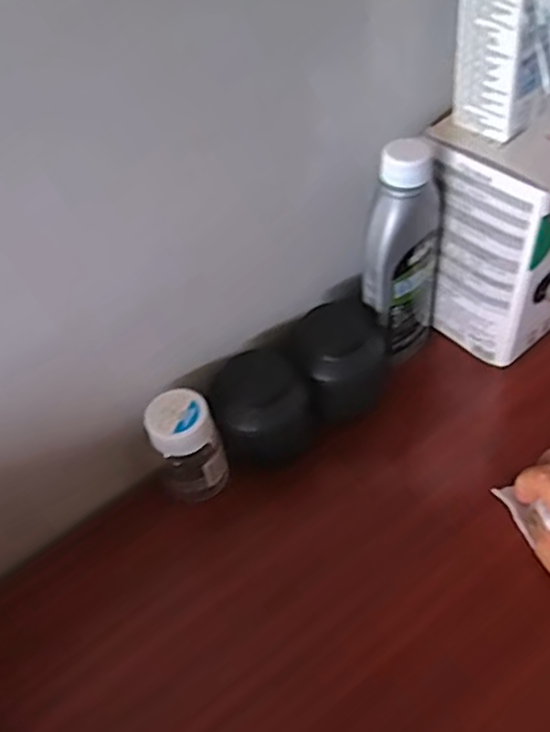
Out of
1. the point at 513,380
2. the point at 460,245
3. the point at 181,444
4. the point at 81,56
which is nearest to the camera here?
the point at 181,444

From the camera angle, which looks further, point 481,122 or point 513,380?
point 513,380

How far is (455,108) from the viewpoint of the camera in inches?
18.20

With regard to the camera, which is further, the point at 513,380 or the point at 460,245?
the point at 513,380

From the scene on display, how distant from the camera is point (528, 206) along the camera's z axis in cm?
43.3

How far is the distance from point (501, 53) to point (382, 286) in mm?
153

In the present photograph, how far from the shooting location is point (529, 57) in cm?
41.9

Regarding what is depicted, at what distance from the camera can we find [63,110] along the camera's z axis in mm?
685

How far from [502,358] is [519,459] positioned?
5.12 inches

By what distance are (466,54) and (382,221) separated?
4.23 inches

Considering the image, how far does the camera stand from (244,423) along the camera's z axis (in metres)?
0.46

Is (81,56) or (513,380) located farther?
(81,56)

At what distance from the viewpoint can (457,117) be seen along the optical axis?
46.5 cm

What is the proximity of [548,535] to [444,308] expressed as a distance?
0.643ft

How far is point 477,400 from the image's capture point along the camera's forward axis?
0.58 metres

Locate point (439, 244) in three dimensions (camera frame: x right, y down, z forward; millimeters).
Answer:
(117, -86, 504)

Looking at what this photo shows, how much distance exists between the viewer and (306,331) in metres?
0.48

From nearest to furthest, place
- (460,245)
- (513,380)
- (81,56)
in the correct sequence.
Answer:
(460,245)
(513,380)
(81,56)

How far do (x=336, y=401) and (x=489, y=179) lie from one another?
0.17m

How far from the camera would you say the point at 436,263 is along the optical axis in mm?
516

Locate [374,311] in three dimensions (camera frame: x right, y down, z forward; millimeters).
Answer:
(70, -38, 502)

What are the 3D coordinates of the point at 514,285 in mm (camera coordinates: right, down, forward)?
(162, -54, 477)

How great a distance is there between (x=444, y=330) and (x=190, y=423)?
0.23 metres
